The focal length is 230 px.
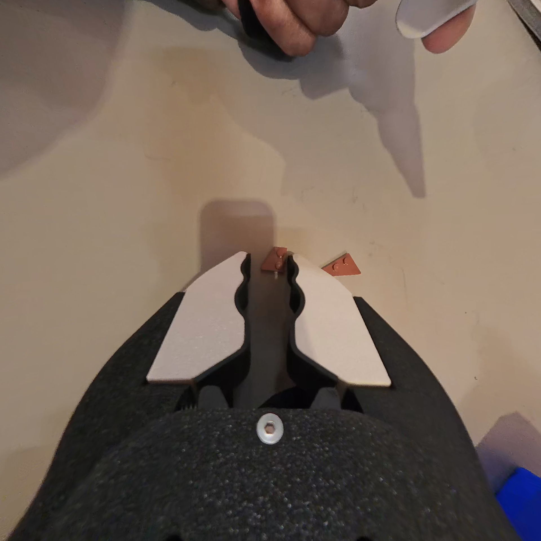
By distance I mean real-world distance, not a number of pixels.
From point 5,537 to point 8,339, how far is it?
0.12m

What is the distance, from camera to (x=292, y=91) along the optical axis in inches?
6.12

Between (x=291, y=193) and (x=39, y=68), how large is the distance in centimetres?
18.8

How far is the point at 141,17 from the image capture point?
0.510 ft

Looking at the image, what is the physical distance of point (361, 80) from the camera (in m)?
0.16

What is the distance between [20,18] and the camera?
0.503ft

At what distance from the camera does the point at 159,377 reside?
0.207ft

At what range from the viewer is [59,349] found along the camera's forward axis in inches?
5.57

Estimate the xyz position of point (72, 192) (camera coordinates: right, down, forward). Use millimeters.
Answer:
(-129, -51, 148)

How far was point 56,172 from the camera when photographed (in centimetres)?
14.8

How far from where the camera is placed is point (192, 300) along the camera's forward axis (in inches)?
3.56

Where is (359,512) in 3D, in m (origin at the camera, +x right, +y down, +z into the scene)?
(0.015, 0.042, 0.039)

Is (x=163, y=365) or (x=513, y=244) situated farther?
(x=513, y=244)

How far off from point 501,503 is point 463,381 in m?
0.07

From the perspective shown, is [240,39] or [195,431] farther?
[240,39]

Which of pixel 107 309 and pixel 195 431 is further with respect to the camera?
pixel 107 309

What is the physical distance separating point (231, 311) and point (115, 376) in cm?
3.9
